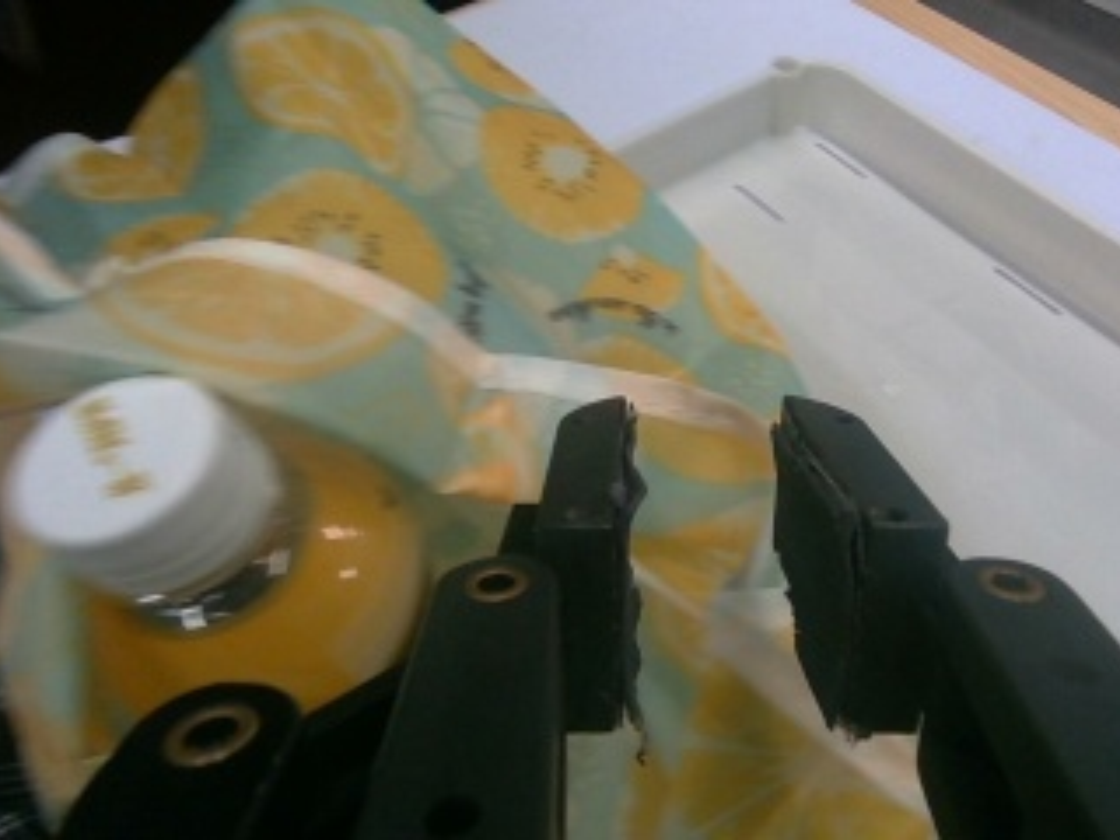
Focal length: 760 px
Let's figure out how wide the white cap near x=141, y=481 is. Round it.
Answer: 3 cm
Distance of the white cap near x=141, y=481 from the lens? Round it.
Answer: 11 cm
Where along the depth axis is the bottle near x=229, y=533, counting from the camera? Round it.
Answer: 11 cm
